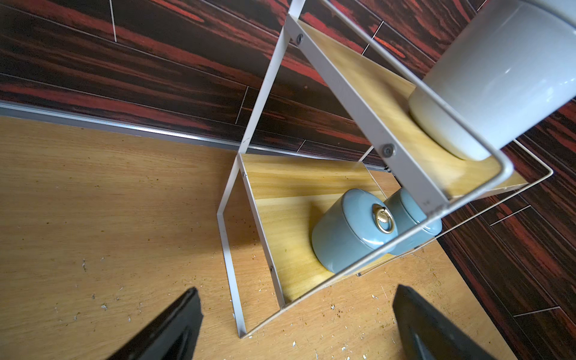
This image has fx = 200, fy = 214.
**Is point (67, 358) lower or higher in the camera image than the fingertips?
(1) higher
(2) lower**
(2) lower

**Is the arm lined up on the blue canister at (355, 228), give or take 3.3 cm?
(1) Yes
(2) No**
(2) No

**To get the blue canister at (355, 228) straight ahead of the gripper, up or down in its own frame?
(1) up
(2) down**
(2) down

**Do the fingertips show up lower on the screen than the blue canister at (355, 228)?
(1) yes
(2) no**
(1) yes

